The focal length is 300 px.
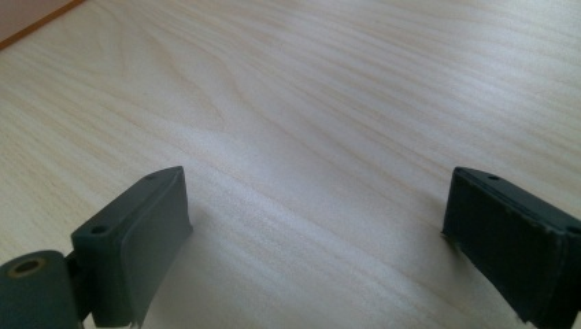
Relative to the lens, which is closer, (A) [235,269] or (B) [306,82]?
(A) [235,269]

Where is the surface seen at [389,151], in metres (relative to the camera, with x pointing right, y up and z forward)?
(0.038, 0.005, 0.114)

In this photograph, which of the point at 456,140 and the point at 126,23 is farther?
the point at 126,23

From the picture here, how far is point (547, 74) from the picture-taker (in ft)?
0.422

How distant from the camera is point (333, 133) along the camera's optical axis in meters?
0.119

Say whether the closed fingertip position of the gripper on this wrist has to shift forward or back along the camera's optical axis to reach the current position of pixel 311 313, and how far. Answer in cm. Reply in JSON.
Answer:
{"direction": "back", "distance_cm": 2.2}

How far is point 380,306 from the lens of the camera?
0.295 ft

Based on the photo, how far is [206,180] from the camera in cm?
11.2

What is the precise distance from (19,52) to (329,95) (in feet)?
0.517

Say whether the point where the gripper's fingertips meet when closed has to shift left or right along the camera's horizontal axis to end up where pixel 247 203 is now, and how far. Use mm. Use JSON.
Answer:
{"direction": "left", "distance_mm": 24}

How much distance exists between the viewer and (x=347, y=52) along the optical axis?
5.50 inches

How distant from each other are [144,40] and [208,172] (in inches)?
3.42

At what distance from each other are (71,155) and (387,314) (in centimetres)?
13.2

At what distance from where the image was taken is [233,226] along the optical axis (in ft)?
0.339

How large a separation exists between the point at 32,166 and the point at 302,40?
0.422ft

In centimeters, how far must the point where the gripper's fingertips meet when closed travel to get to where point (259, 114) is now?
3.7

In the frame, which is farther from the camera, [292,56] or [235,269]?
[292,56]

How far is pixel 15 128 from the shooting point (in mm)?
129

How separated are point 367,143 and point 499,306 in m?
0.066

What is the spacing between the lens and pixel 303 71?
0.135 meters

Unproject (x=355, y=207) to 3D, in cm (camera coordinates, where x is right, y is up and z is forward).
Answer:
(2.3, -1.5, 10.5)

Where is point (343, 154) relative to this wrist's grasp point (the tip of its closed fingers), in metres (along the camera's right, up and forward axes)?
(0.012, 0.010, 0.002)

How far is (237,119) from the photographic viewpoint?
4.90 inches

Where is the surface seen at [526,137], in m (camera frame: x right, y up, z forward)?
(0.092, 0.010, 0.114)

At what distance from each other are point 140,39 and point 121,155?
0.069 m
